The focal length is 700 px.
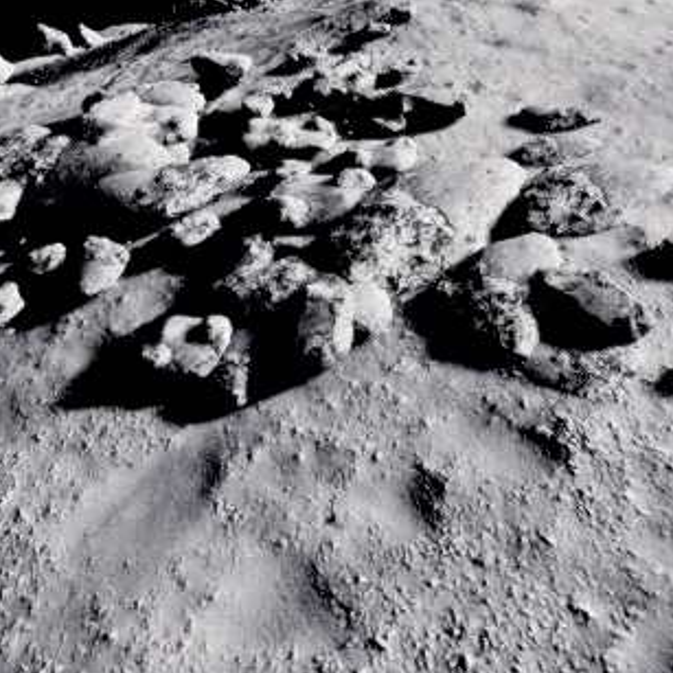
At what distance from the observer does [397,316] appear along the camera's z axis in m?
7.23

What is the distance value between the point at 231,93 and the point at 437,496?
9.61 meters

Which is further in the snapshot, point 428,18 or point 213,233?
point 428,18

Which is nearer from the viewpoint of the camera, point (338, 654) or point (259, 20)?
point (338, 654)

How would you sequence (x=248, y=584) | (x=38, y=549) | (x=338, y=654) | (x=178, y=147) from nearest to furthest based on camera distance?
1. (x=338, y=654)
2. (x=248, y=584)
3. (x=38, y=549)
4. (x=178, y=147)

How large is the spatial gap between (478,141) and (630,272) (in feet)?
12.0

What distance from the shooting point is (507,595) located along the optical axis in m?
4.50

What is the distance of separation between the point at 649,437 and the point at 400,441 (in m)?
2.00

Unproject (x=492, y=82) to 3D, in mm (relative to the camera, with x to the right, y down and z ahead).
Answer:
(2497, -3907, 11843)

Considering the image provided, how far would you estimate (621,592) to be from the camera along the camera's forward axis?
4349mm

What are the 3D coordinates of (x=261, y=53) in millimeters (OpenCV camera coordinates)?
(-1384, -5252, 14603)

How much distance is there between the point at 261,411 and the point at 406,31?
10.5 metres

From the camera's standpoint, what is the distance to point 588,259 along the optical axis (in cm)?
748

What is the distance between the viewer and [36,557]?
5.74 m

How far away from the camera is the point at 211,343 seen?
7.17 meters

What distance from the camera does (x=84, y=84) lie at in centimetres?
3010

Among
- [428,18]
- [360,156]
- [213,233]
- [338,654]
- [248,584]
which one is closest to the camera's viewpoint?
[338,654]

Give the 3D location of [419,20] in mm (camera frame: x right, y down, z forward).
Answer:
(1702, -6102, 15129)

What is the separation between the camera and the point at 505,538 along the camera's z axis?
4.88 meters

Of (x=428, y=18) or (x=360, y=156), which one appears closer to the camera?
(x=360, y=156)

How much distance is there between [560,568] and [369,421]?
216cm

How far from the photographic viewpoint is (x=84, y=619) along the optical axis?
16.6 feet

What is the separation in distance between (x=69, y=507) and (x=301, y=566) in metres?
2.37
